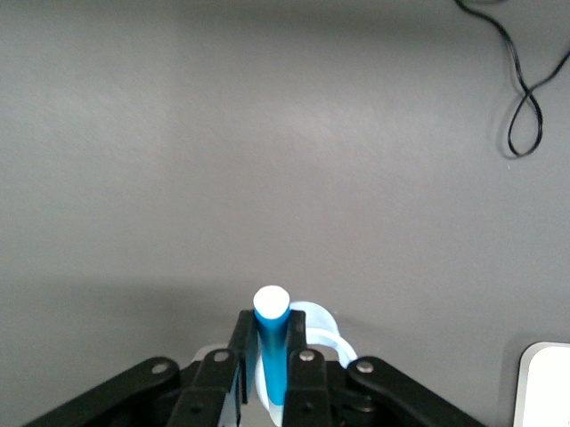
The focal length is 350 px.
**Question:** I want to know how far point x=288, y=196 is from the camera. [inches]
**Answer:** I'd estimate 15.1 inches.

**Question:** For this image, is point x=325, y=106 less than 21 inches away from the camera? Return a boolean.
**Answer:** True

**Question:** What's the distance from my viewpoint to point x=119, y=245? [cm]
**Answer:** It's about 38.0 centimeters away.

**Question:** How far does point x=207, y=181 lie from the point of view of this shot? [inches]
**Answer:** It's roughly 15.0 inches from the lens.

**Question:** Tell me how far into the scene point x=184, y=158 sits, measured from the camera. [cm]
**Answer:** The camera is 37.8 centimeters from point x=184, y=158.

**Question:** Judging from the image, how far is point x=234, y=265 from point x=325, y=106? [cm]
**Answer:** The distance is about 20.4 centimeters.

